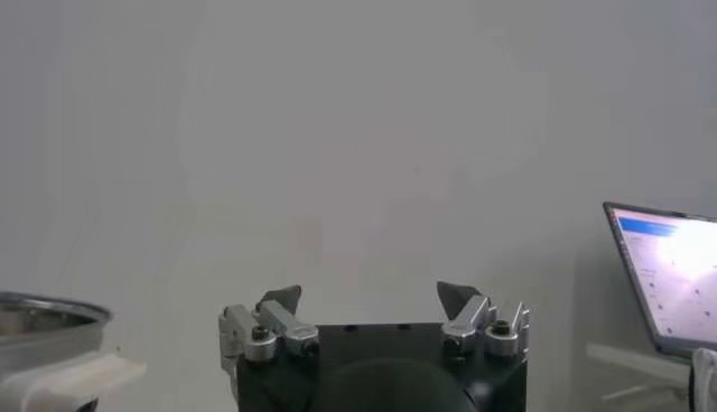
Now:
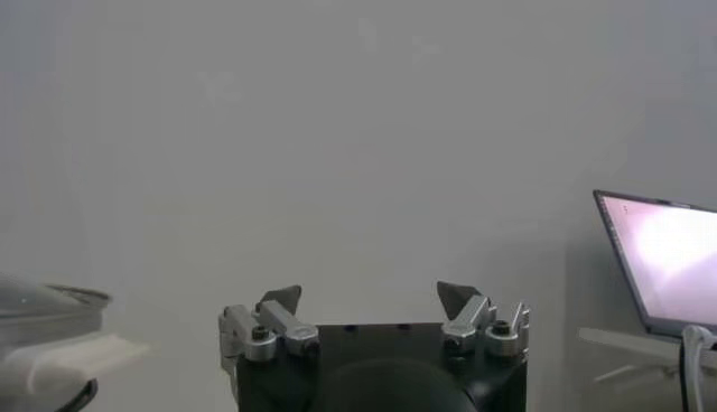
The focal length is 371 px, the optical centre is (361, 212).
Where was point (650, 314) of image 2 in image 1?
[661, 333]
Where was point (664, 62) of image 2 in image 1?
[679, 71]
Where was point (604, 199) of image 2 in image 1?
[614, 212]
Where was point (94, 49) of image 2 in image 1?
[106, 66]
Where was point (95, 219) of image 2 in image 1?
[105, 231]
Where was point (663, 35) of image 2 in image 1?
[678, 43]
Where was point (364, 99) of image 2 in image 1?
[369, 111]
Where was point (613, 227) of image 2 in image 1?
[623, 241]
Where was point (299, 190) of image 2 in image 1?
[304, 203]
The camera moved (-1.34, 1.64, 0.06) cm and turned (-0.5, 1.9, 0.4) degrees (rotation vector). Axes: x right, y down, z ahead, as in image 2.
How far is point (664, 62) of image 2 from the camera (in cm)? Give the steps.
Same point in image 1: (679, 71)
Lens distortion: small
With the camera's turn undone = (679, 71) rotated by (0.5, -1.9, -0.4) degrees = (658, 69)
Parallax in y = 69 − 62 = 7 px, too small to triangulate
Depth ≈ 78.4 cm
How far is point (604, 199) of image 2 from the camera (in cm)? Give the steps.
Same point in image 1: (614, 212)
Lens distortion: small
With the camera's turn undone = (614, 212) rotated by (0.5, -1.9, -0.4) degrees = (596, 207)
Parallax in x = 596 − 604 = -8 px, too small to triangulate
Depth ≈ 66.7 cm
